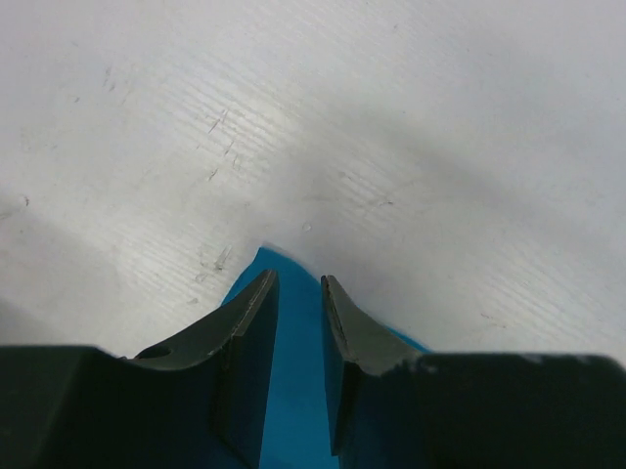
depth at pixel (95, 195) - 182 mm
line length pixel (96, 287) to pixel (95, 195) - 46 mm
depth to pixel (50, 224) - 184 mm
